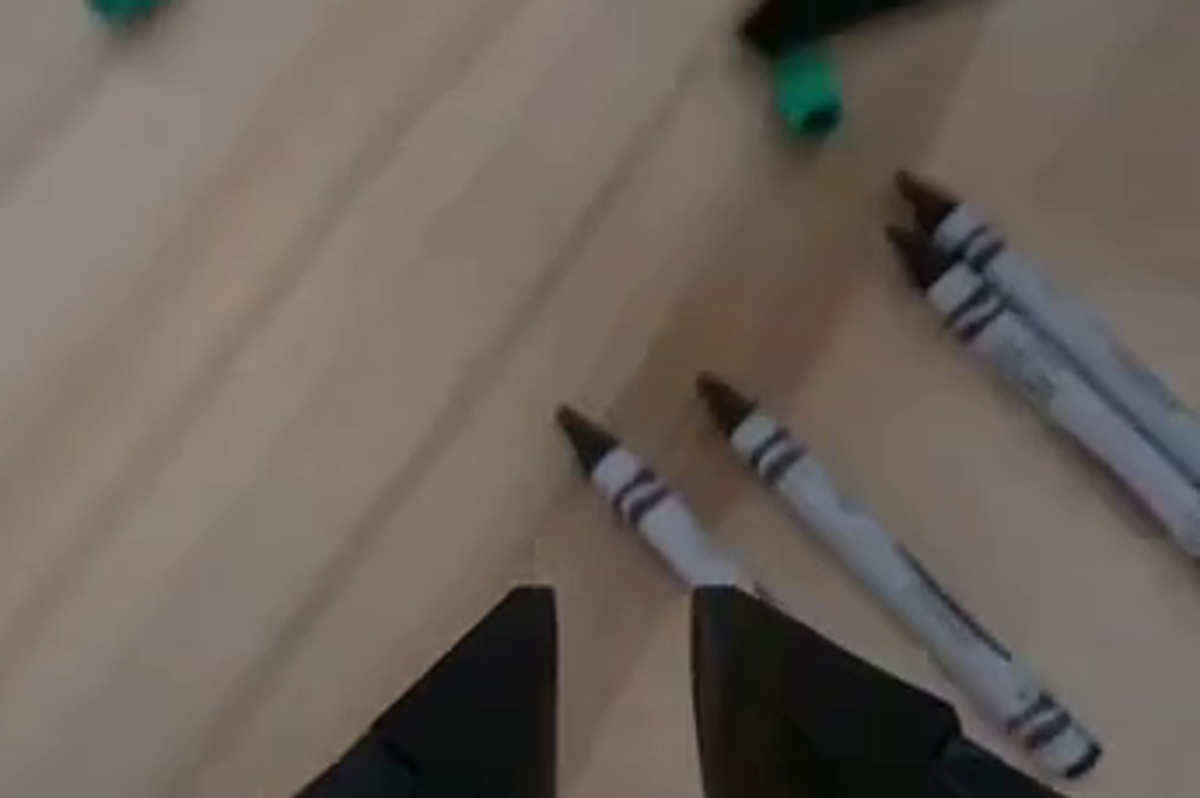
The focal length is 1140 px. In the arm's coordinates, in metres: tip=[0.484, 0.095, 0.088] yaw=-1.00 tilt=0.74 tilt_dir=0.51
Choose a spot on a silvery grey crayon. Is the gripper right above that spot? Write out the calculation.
Silvery grey crayon: at (998, 684)
Spot straight below the gripper: (581, 758)
Offset right in the image ≈ 0.071 m
Offset up in the image ≈ 0.013 m
Image right, in the arm's axes = (cos(yaw), sin(yaw)) = (cos(-1.00), sin(-1.00)) = (0.540, -0.841)
Image up, in the arm's axes = (-sin(yaw), cos(yaw)) = (0.841, 0.540)
Move = offset right * image right + offset up * image up = 0.071 * (0.540, -0.841) + 0.013 * (0.841, 0.540) = (0.049, -0.053) m
Goal = tip + move = (0.484, 0.095) + (0.049, -0.053) = (0.533, 0.042) m
Length of the move = sqrt(0.049^2 + (-0.053)^2) = 0.072 m
Lined up (within 0.02 m)? 0.072 >= 0.02, so no
